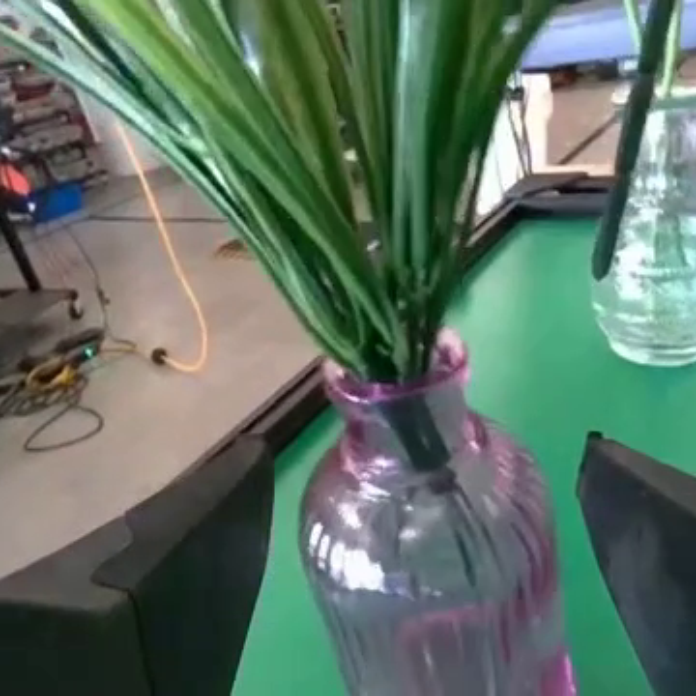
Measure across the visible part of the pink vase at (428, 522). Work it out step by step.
Actual size ≈ 5.8 cm
Edge pixels: (300, 539), (549, 507)
Size in the image = √((549 − 300)² + (539 − 507)²) = 251 px
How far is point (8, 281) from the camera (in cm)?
349.2
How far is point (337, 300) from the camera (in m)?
0.114
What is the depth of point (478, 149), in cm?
10.4
